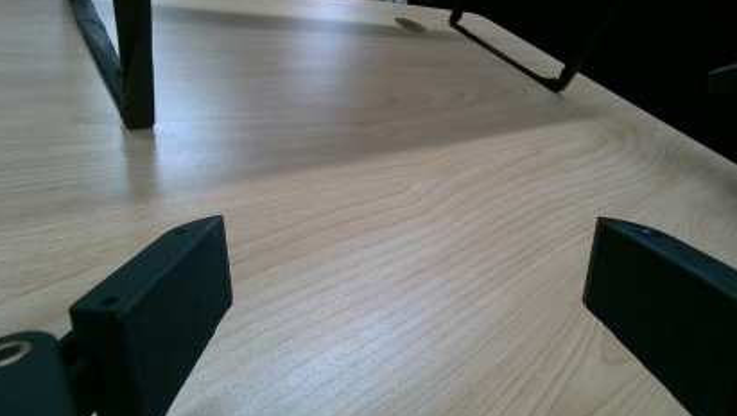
From where the camera stands, is the point at (x=137, y=49) or the point at (x=562, y=183) closer? Tell me briefly.
Looks like the point at (x=137, y=49).
From where the camera is, is the point at (x=440, y=221) the more distant one compared to the point at (x=497, y=162)? Write 1 for yes and 0 for no.
0
Find the depth of the point at (x=682, y=221). Tell me briefly.
Its depth is about 0.381 m.
